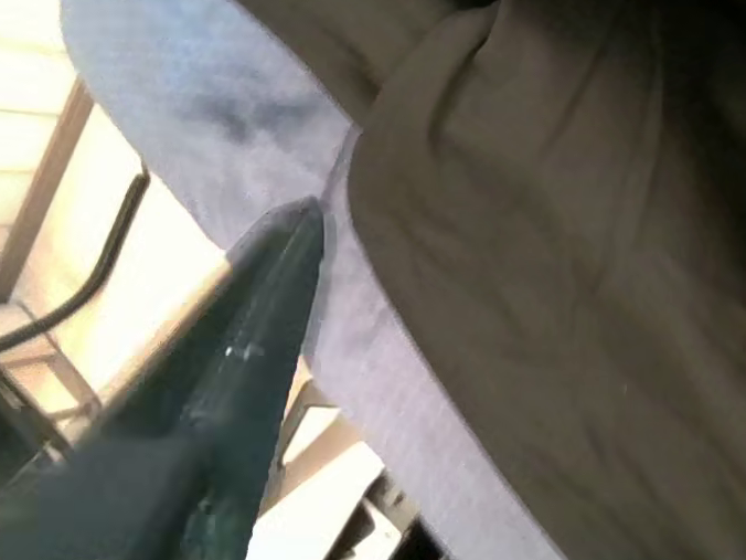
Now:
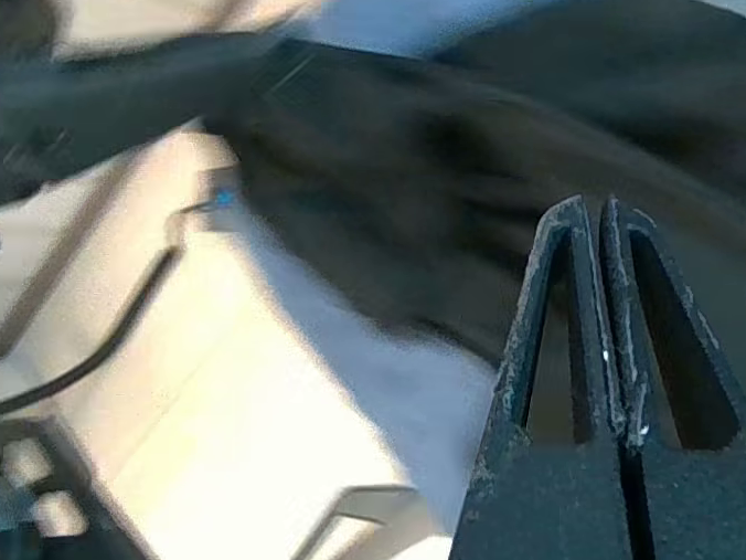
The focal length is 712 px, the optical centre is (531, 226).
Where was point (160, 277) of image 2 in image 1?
[137, 203]
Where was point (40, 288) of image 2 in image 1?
[22, 236]
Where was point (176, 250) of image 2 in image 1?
[145, 177]
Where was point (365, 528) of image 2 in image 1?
[333, 415]
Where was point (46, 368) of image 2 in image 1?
[44, 309]
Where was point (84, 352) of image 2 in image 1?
[76, 290]
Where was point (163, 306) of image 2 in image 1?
[143, 235]
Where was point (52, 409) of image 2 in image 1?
[53, 347]
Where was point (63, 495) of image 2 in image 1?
out of view
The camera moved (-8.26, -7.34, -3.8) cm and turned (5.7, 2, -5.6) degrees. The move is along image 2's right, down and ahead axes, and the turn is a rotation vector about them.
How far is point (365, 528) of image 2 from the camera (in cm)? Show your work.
In image 1: (333, 415)
Lens distortion: small
With the camera's turn undone = (333, 415) rotated by (-5.7, -2, 5.6) degrees = (277, 473)
Disparity in x = 277 - 365 = -88 px
Pixels from centre = 277 - 531 = -254 px
Depth = (focal length * move right - pixels from centre * move ahead) / disparity = (712 * (-8.26) - (-254) * (-3.8)) / (-88) = (-5881.12 - 965.2) / (-88) = -6846.32 / (-88) = 77.8 cm
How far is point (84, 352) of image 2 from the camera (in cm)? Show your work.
In image 1: (76, 290)
Lens distortion: small
With the camera's turn undone = (76, 290) rotated by (-5.7, -2, 5.6) degrees = (27, 317)
Disparity in x = 27 - 84 = -57 px
Pixels from centre = 27 - 531 = -504 px
Depth = (focal length * move right - pixels from centre * move ahead) / disparity = (712 * (-8.26) - (-504) * (-3.8)) / (-57) = (-5881.12 - 1915.2) / (-57) = -7796.32 / (-57) = 136.8 cm
